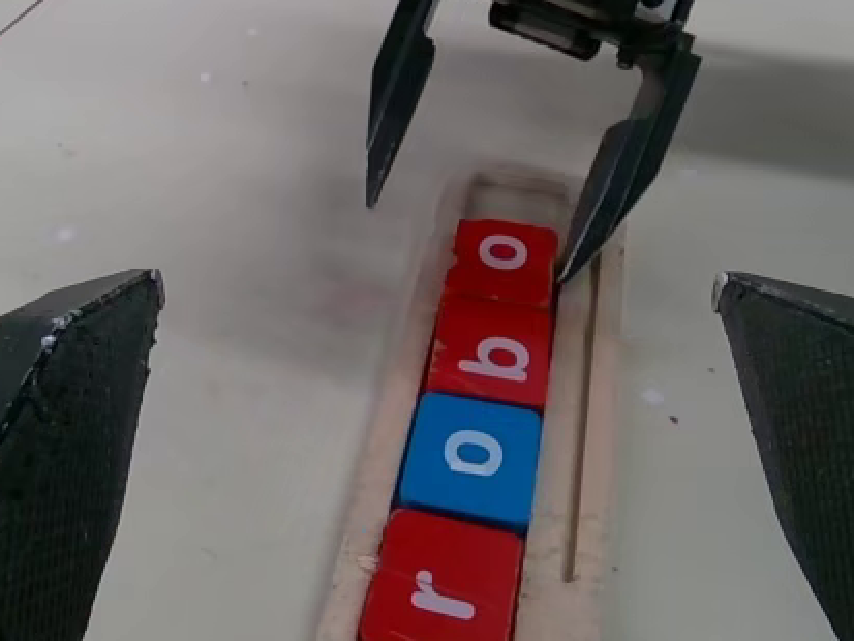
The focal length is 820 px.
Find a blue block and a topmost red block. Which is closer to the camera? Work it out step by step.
Blue block: at (470, 464), depth: about 20.0 cm
Topmost red block: at (501, 257), depth: about 24.4 cm
Compare the depths: 20.0 < 24.4
Closer to the camera: blue block
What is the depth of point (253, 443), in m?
0.211
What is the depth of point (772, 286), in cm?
9.1
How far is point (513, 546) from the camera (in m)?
0.186
